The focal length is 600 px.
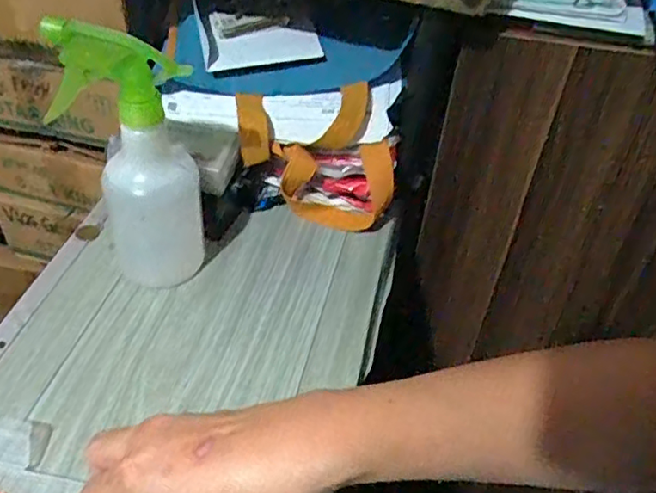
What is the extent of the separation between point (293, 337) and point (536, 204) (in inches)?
13.37

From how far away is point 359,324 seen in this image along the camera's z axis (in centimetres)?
47.4

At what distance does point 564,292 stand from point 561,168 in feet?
0.553

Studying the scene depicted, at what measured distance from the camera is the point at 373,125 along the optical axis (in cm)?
51.0

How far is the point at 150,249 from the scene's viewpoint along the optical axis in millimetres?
452

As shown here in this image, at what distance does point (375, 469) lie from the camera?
277 millimetres

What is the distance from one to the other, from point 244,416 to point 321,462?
44 mm

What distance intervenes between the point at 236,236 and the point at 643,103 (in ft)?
1.207

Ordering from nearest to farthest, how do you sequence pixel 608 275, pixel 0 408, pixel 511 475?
pixel 511 475
pixel 0 408
pixel 608 275

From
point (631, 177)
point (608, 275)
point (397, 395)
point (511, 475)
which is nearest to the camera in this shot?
point (397, 395)

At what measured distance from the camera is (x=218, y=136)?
501 millimetres

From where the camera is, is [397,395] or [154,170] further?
[154,170]

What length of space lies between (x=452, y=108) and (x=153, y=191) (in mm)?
288

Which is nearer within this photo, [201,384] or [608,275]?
[201,384]

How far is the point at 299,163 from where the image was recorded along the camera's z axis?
1.712ft

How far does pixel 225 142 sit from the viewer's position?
495 mm

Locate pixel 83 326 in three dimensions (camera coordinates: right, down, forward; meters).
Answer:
(-0.184, 0.060, 0.446)

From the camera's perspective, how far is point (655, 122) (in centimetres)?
53.6

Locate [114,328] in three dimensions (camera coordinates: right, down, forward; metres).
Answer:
(-0.161, 0.062, 0.449)

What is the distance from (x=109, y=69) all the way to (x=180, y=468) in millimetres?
244

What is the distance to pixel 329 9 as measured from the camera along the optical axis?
50.0 cm

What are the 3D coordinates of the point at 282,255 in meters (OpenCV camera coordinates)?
(-0.039, 0.007, 0.514)
